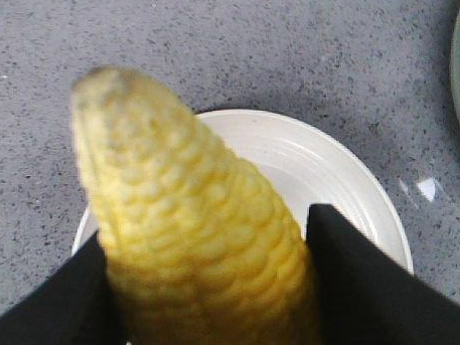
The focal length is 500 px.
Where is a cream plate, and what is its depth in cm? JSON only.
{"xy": [309, 167], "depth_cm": 31.2}
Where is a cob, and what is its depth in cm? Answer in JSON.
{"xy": [211, 272], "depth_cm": 8.8}
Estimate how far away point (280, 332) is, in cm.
9.5
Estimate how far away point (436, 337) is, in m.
0.066
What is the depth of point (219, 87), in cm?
33.8
